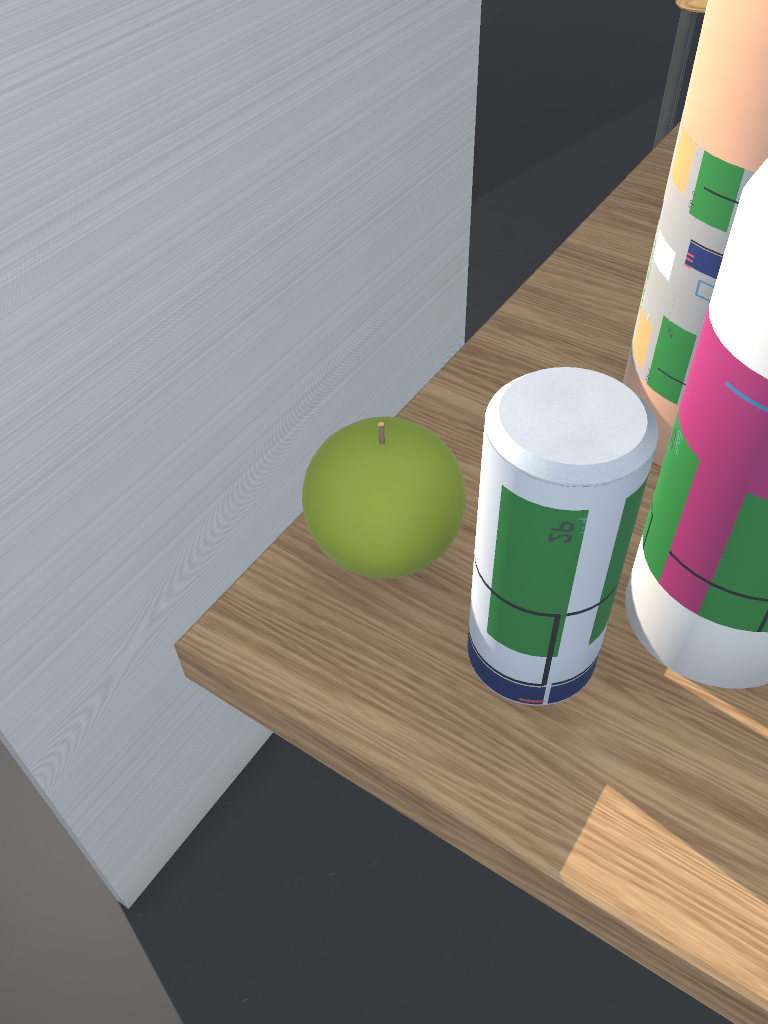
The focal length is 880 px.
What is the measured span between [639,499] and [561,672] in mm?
86

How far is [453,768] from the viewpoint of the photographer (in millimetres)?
337

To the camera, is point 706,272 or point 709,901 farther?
point 706,272

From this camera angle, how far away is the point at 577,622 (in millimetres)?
309

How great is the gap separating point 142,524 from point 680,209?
0.563m

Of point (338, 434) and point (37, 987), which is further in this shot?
point (37, 987)

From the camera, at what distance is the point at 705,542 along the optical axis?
30.9 cm

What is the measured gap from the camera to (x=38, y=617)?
72.5 centimetres

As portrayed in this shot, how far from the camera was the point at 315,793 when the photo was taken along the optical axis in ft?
3.820

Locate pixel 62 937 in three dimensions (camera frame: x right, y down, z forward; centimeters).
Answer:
(-38.3, 50.7, 105.2)

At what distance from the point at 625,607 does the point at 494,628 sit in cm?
8.8

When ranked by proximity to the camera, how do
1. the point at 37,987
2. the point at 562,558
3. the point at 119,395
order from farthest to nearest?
1. the point at 37,987
2. the point at 119,395
3. the point at 562,558

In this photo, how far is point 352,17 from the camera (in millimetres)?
755

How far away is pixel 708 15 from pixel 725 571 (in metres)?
0.202

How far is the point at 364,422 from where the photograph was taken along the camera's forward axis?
1.238ft

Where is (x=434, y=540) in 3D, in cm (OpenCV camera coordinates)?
(2.1, 1.2, 36.5)

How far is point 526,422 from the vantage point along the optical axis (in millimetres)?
269
